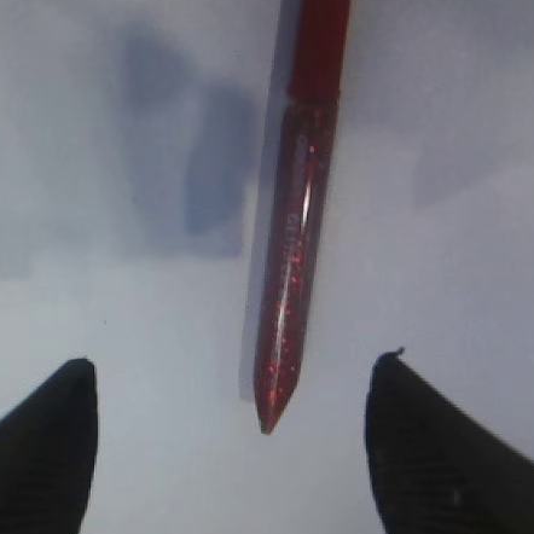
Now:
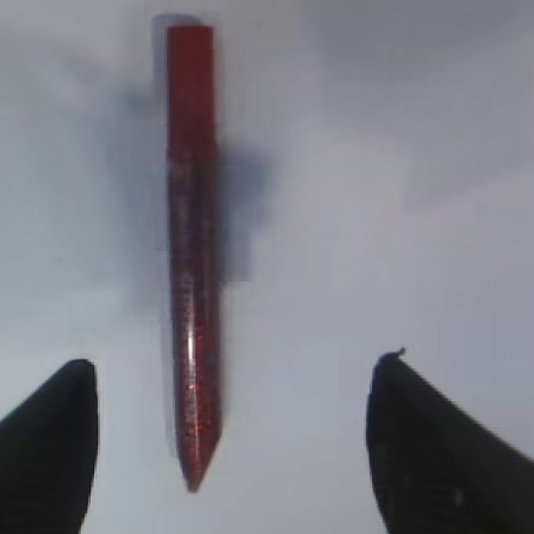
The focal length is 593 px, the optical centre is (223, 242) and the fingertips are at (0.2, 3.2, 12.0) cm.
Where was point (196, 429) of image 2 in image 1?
[276, 372]
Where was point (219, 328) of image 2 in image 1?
[313, 275]
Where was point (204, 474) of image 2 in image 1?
[280, 416]
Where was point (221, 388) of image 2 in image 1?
[304, 334]
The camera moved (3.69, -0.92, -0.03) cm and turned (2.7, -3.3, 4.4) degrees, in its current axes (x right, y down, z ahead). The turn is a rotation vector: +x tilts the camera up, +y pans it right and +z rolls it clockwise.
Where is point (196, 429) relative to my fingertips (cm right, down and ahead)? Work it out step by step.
Match in image 1: (276, 372)
Lens distortion: small
Corrected for the turn = (276, 372) rotated by (-2.7, 3.3, -4.4) degrees = (323, 397)
Shift in x = 323 - 196 = 127 px
Pixels from centre = 323 - 223 = 100 px
Depth = (focal length × move right - pixels from centre × move ahead) / shift = (593 × 3.69 - 100 × (-0.03)) / 127 = (2188.17 - (-3)) / 127 = 2191.17 / 127 = 17.3 cm
Right of the camera = (x - centre x) × depth / focal length = (196 - 223) × 17.3 / 593 = -0.8 cm
Down from the camera = (y - centre y) × depth / focal length = (429 - 242) × 17.3 / 593 = 5.5 cm
From the fingertips = (right, down, depth) - fingertips = (-0.8, 5.5, 17.3) - (0.2, 3.2, 12.0) = (-1.0, 2.3, 5.3) cm
Would closing now pinch that exact spot? no
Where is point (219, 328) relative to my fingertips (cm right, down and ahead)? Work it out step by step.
Match in image 1: (313, 275)
Lens distortion: small
Corrected for the turn = (313, 275) rotated by (-2.7, 3.3, -4.4) degrees = (352, 295)
Shift in x = 352 - 219 = 133 px
Pixels from centre = 352 - 223 = 129 px
Depth = (focal length × move right - pixels from centre × move ahead) / shift = (593 × 3.69 - 129 × (-0.03)) / 133 = (2188.17 - (-3.87)) / 133 = 2192.04 / 133 = 16.5 cm
Right of the camera = (x - centre x) × depth / focal length = (219 - 223) × 16.5 / 593 = -0.1 cm
Down from the camera = (y - centre y) × depth / focal length = (328 - 242) × 16.5 / 593 = 2.4 cm
From the fingertips = (right, down, depth) - fingertips = (-0.1, 2.4, 16.5) - (0.2, 3.2, 12.0) = (-0.3, -0.8, 4.5) cm
Would closing now pinch that exact spot? no
